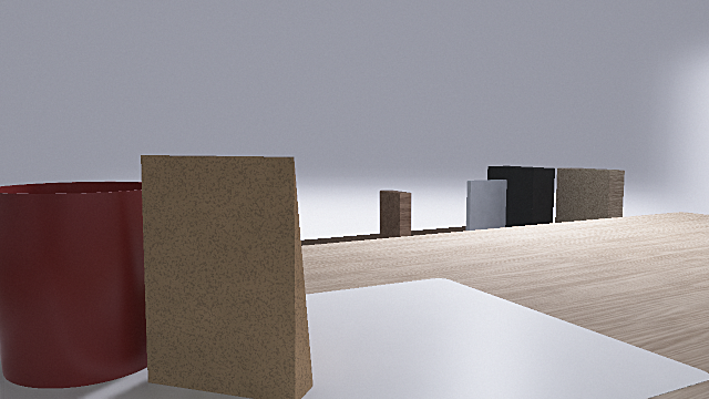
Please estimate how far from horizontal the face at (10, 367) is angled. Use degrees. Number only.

85

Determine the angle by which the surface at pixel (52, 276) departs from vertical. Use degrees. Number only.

1

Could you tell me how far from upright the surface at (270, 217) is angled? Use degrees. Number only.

0

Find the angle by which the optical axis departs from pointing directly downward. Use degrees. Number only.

84

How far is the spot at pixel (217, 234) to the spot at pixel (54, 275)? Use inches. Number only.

4.7

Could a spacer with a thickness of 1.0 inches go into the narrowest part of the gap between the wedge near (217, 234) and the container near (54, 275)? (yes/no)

no

